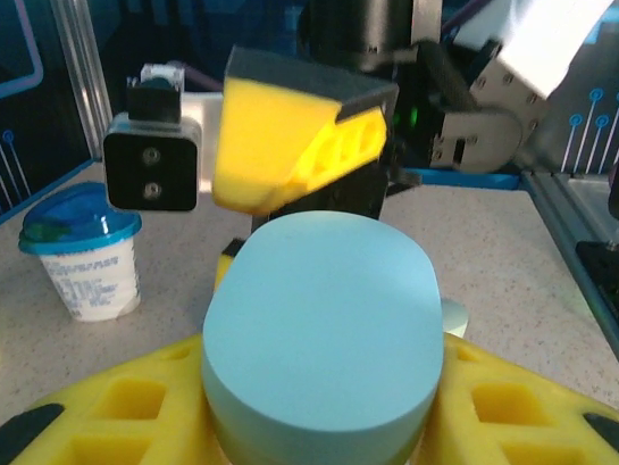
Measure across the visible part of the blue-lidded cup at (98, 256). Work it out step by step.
True size ≈ 12.9 cm
Endpoints: (51, 196), (137, 306)
Size in the image = √((137 - 51)² + (306 - 196)²) = 140 px
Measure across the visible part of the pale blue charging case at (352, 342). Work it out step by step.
True size ≈ 3.6 cm
Endpoints: (203, 342), (442, 342)
Size in the image = 442 - 203 = 239 px
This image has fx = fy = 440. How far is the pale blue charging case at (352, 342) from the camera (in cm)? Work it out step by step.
Distance from the camera = focal length · true size / size in the image = 440 · 3.6 / 239 = 6.6 cm
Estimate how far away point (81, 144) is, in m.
0.776
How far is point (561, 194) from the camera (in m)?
0.630
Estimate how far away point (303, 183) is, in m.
0.119
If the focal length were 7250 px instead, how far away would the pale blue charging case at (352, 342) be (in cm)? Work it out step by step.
Distance from the camera = focal length · true size / size in the image = 7250 · 3.6 / 239 = 109.2 cm
